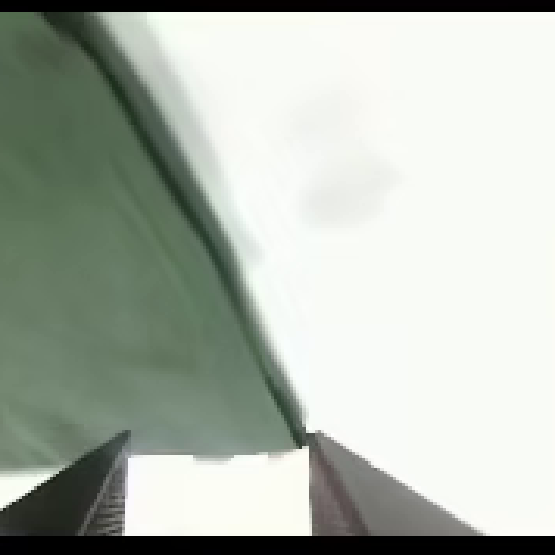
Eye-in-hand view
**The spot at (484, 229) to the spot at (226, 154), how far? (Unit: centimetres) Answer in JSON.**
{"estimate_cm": 7.7}

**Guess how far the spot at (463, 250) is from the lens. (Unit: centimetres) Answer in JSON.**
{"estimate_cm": 20.2}

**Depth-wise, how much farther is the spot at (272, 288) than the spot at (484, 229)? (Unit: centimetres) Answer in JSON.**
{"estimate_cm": 3.6}

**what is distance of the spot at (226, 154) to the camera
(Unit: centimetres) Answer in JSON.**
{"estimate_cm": 21.5}

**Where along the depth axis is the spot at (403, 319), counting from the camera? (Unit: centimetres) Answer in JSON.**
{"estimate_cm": 21.9}

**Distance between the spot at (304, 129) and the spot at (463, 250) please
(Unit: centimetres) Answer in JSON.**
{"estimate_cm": 5.5}

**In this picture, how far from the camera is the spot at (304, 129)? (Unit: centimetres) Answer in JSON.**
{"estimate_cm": 20.3}

